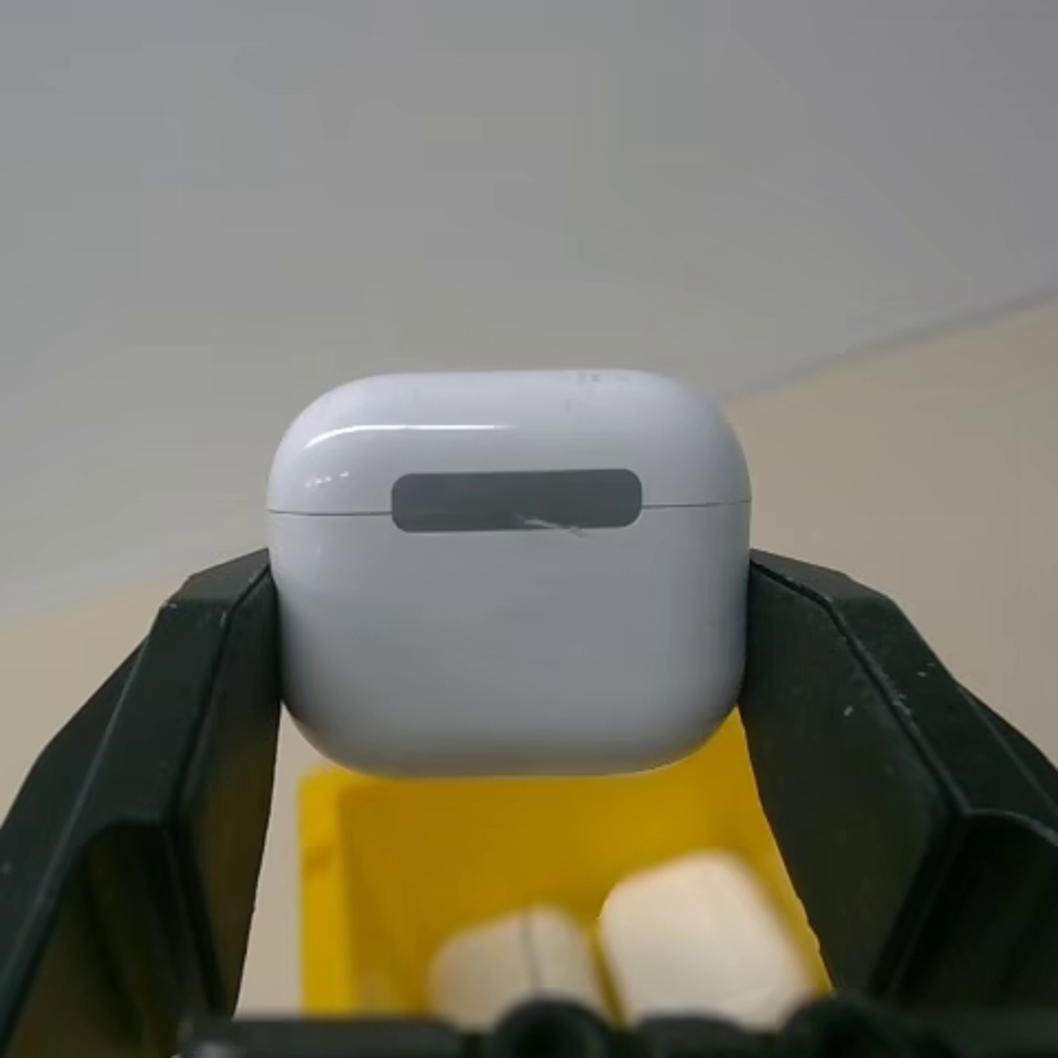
**gripper aperture needed for the closed white case in mm? Digits only.**
48

